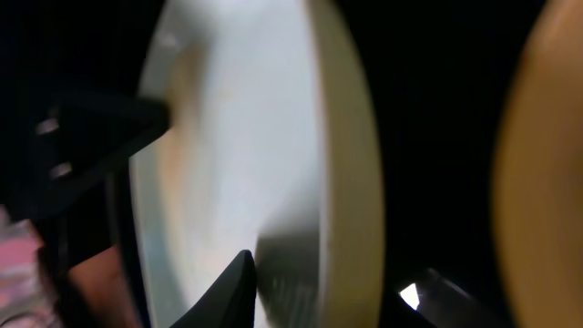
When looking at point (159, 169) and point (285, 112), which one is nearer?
point (285, 112)

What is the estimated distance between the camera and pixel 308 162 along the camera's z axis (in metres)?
0.093

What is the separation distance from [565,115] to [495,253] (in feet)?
0.139

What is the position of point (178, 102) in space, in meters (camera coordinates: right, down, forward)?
(-0.058, -0.032, 0.156)

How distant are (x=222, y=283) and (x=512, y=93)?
0.300 feet

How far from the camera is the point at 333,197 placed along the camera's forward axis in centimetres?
6.3

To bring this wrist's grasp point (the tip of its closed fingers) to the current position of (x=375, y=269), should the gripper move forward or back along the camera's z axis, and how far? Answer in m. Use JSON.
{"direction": "back", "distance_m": 0.030}

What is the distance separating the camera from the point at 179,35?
0.146m

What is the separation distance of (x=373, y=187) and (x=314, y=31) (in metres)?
0.039

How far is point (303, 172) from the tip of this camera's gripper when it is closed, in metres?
0.032

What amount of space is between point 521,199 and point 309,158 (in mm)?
57

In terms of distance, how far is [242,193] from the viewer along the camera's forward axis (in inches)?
4.83

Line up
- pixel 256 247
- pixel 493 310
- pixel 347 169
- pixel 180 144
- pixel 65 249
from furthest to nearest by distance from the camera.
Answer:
pixel 65 249, pixel 180 144, pixel 256 247, pixel 493 310, pixel 347 169

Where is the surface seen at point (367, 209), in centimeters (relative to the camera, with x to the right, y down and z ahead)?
(1.8, 1.0, 6.6)

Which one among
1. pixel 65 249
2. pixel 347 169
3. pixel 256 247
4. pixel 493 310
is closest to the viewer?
pixel 347 169

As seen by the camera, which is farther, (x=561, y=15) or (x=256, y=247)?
(x=256, y=247)

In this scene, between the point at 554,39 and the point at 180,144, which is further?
the point at 180,144

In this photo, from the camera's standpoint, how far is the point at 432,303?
0.332 ft

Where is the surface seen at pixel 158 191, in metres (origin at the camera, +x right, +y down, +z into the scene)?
(-0.079, 0.018, 0.179)

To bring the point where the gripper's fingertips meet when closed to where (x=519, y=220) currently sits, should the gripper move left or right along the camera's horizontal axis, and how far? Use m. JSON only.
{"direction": "right", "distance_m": 0.060}

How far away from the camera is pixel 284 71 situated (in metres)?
0.097

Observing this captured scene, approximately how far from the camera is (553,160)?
0.070 meters

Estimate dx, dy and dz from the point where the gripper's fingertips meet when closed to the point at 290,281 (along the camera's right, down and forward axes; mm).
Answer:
(1, 3, 1)

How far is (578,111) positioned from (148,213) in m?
0.199

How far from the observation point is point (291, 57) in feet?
0.310

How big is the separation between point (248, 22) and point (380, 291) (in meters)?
0.099

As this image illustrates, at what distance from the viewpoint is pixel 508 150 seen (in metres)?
0.076
